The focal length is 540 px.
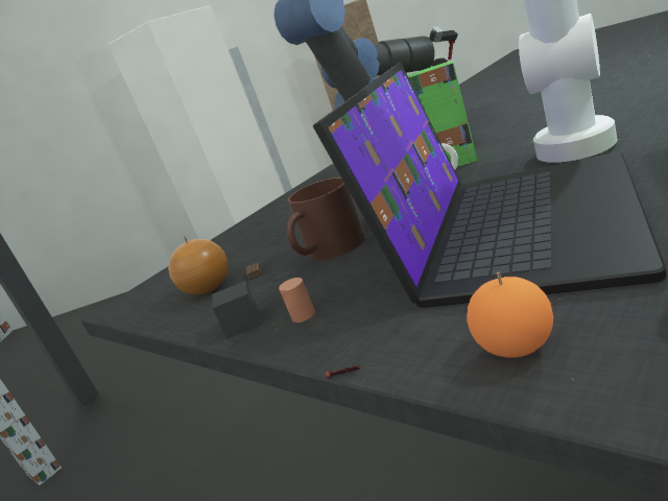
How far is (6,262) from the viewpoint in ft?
7.849

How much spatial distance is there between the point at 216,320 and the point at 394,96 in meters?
0.355

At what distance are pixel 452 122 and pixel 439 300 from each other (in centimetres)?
45.3

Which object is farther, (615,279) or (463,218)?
(463,218)

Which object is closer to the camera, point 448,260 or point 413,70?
point 448,260

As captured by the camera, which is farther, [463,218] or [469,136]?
[469,136]

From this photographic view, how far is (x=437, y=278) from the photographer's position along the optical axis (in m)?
0.548

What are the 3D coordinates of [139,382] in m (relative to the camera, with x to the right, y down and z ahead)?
(-0.967, 0.656, 2.667)

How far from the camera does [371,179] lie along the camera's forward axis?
524mm

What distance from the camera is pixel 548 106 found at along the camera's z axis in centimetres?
75.6

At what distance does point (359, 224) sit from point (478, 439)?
15.74 inches

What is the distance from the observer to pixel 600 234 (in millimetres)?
520

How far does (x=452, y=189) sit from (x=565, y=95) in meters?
0.198

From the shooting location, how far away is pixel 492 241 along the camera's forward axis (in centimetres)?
58.4

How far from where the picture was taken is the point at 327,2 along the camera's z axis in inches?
31.15

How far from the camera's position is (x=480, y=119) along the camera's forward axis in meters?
1.159

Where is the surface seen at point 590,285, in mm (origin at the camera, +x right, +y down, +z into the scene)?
(220, 30, 461)

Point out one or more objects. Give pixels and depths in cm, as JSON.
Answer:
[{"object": "laptop", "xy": [487, 218], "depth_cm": 64.0}, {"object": "mug", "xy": [325, 220], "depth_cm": 70.6}, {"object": "cylinder", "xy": [296, 300], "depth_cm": 57.9}]
